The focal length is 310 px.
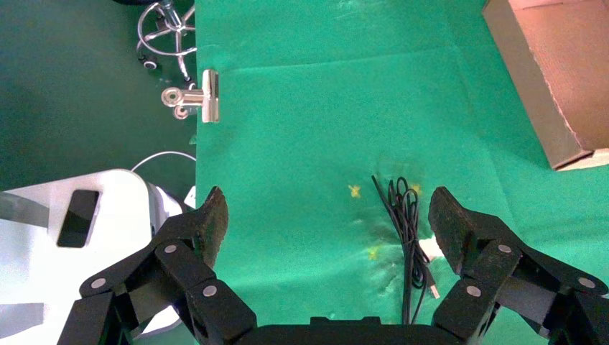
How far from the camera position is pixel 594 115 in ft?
1.23

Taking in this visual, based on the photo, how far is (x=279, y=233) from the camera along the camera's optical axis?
33.6 centimetres

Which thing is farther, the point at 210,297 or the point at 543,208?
the point at 543,208

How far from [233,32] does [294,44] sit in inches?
3.39

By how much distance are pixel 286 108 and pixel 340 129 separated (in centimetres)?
7.1

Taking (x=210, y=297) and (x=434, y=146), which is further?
(x=434, y=146)

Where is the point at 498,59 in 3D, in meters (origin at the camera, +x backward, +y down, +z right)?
(-0.403, -0.151, 0.248)

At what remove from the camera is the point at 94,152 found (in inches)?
16.46

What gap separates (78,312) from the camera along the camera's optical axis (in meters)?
0.08

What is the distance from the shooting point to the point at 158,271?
0.10 m

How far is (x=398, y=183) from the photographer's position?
351mm

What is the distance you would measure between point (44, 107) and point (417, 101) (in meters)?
0.52

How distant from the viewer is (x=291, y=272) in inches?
12.68

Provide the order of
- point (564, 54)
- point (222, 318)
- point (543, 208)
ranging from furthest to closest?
1. point (564, 54)
2. point (543, 208)
3. point (222, 318)

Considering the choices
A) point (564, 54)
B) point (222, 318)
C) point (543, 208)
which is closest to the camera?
point (222, 318)

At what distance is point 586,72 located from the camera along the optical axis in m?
0.40

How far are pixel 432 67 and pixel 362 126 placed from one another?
12.7 centimetres

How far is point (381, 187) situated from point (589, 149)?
20.4cm

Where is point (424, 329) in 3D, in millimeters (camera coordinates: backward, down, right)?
(-68, 33, 26)

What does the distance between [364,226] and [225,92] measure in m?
0.24

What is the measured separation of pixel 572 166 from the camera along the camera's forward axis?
337 millimetres

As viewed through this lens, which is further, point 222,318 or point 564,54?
point 564,54

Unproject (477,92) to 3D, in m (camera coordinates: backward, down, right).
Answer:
(-0.388, -0.104, 0.213)
